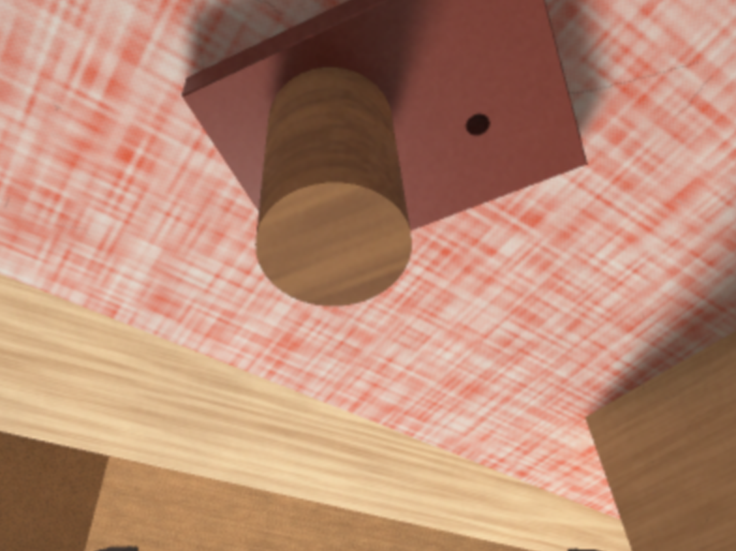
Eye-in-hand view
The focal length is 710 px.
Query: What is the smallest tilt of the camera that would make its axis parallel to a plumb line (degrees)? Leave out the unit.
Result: 41
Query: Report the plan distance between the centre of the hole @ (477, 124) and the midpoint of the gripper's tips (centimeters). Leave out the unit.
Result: 3.9
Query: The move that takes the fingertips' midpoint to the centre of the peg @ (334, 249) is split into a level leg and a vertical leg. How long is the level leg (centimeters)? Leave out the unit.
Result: 1.0
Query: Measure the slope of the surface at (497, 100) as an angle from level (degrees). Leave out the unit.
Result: 0
